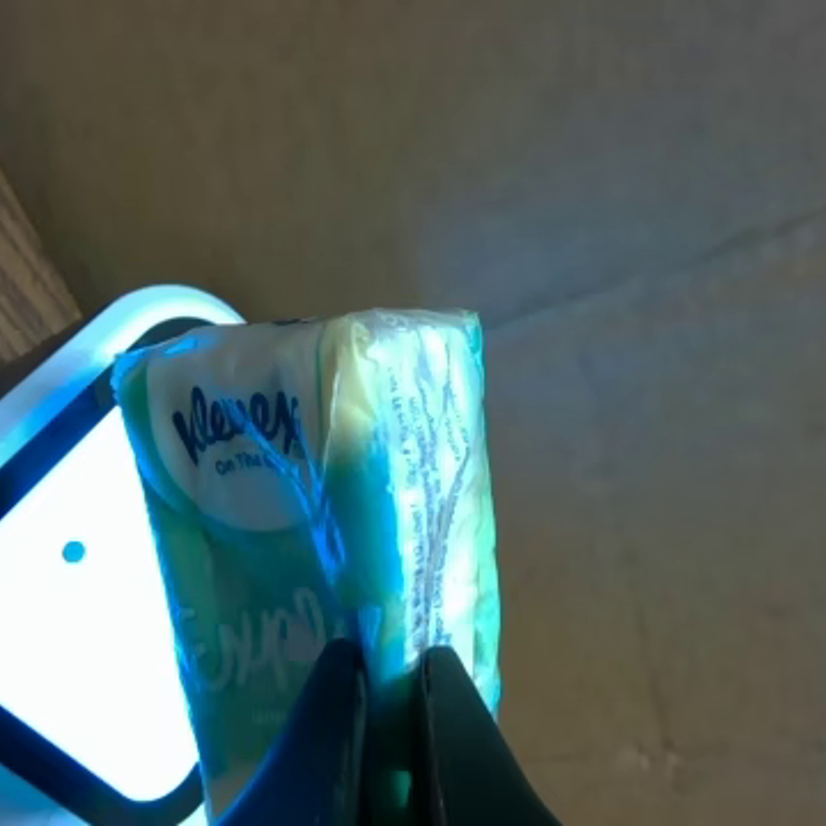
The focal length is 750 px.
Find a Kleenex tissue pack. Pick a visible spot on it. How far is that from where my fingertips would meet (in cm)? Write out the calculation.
Where the fingertips would meet: pixel (409, 682), depth ≈ 9.5 cm
Kleenex tissue pack: pixel (308, 421), depth ≈ 8.5 cm
Ahead = object depth - fingertip depth = 8.5 - 9.5 = -1.0 cm
Right of the fingertips ≈ -1.2 cm
Down from the fingertips ≈ -3.4 cm
Straight-line distance = sqrt(ahead^2 + right^2 + down^2) = sqrt((-1.0)^2 + (-1.2)^2 + (-3.4)^2) = 3.7 cm
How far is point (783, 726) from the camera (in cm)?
20.6
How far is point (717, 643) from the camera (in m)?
0.205
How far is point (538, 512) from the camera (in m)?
0.212
